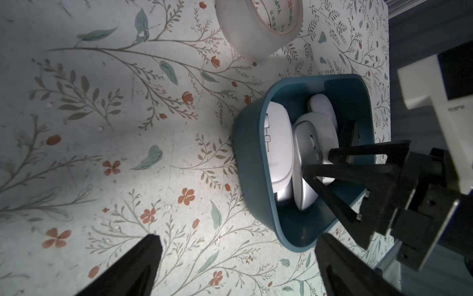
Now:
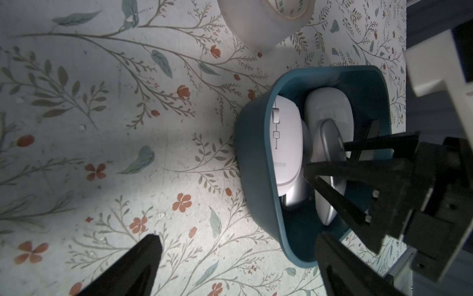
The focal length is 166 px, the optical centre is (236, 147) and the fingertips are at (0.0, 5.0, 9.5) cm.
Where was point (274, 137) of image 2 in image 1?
[266, 141]
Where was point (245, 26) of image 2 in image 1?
[241, 39]
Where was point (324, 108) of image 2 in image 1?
[312, 113]
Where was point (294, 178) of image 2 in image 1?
[286, 176]
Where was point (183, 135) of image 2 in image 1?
[187, 135]
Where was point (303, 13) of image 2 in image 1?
[292, 28]
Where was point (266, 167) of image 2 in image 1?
[261, 165]
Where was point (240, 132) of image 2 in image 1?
[237, 134]
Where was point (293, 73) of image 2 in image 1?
[284, 82]
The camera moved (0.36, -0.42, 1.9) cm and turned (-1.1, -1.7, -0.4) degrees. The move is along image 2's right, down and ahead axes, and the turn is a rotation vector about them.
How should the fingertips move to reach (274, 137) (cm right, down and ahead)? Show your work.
Same point in image 1: (266, 141)
Lens distortion: small
Without the rotation = (266, 141) rotated by (1.1, 1.7, 0.4) degrees = (271, 138)
Disparity in x = 271 − 274 = -3 px, too small to triangulate
Depth by eye ≈ 15.5 cm
Right of the camera = (x − centre x) × depth / focal length = (274 − 236) × 15.5 / 166 = 3.5 cm
Down from the camera = (y − centre y) × depth / focal length = (137 − 147) × 15.5 / 166 = -0.9 cm
Offset = (right, down, depth) − fingertips = (3.5, -0.9, 15.5) − (0.0, 5.0, 9.5) = (3.5, -5.9, 6.0) cm
Would closing now pinch that exact spot? no
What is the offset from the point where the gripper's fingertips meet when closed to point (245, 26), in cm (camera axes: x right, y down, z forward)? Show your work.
Same point in image 1: (241, 39)
Lens distortion: small
Without the rotation = (241, 39) rotated by (1.1, 1.7, 0.4) degrees = (247, 34)
Disparity in y = 34 − 26 = 8 px, too small to triangulate
Depth by eye ≈ 16.4 cm
Right of the camera ≈ 0.9 cm
Down from the camera ≈ -11.2 cm
Offset = (right, down, depth) − fingertips = (0.9, -11.2, 16.4) − (0.0, 5.0, 9.5) = (0.9, -16.2, 6.9) cm
Would closing now pinch that exact spot? no
